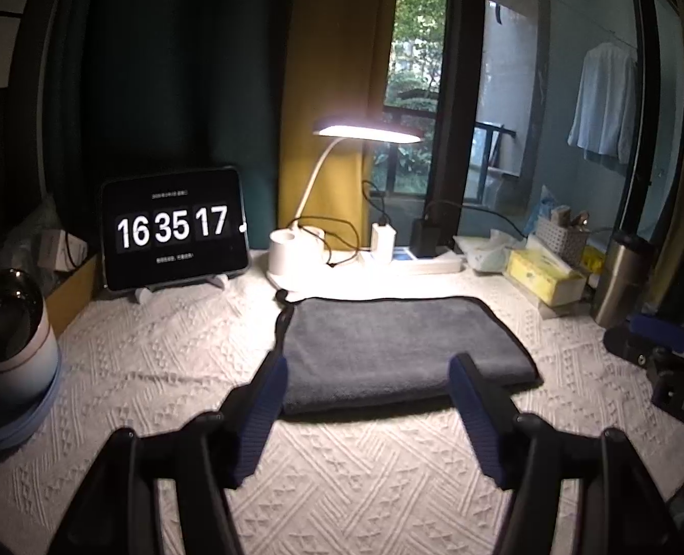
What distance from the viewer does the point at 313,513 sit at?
0.188m

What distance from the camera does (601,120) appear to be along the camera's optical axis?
1.204m

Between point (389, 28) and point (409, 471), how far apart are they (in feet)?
1.904

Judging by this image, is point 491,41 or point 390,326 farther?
point 491,41

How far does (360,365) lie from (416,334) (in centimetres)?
9.5

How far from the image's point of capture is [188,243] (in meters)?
0.457

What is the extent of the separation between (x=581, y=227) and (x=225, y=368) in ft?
2.364

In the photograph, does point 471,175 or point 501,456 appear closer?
point 501,456

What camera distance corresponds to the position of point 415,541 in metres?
0.165

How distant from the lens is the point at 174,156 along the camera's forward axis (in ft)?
1.499

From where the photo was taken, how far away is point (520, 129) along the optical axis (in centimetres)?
195.5

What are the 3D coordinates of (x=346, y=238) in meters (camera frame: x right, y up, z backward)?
(0.007, 0.072, -0.574)

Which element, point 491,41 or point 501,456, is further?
point 491,41

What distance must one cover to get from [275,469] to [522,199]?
2.539 metres

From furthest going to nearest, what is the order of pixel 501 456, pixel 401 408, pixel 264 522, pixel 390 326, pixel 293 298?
pixel 293 298, pixel 390 326, pixel 401 408, pixel 264 522, pixel 501 456

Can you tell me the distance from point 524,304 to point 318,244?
366 millimetres

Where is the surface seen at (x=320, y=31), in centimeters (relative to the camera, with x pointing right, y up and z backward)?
(-4.1, 36.8, -36.4)

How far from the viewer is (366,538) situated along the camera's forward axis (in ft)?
0.556

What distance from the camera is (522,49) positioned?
1.677m

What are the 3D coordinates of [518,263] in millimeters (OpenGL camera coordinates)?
(310, 25, -491)

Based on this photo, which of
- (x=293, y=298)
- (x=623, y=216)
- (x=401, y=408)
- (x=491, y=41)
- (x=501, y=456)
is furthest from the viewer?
(x=491, y=41)

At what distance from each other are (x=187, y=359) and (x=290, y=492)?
0.646 ft

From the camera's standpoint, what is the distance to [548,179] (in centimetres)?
200.0
